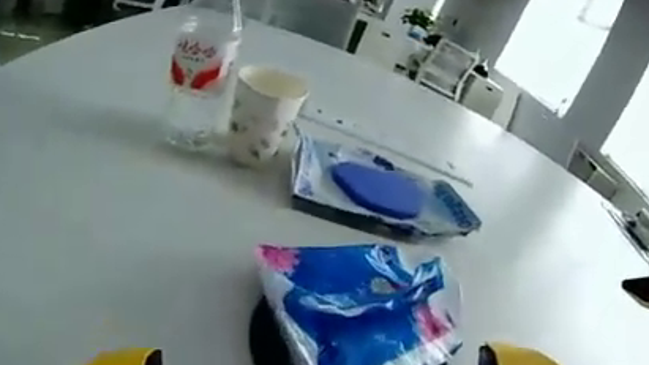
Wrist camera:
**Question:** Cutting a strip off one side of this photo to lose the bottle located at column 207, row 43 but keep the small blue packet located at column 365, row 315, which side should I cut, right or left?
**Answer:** left

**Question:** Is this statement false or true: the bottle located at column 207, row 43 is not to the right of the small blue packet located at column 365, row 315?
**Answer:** true

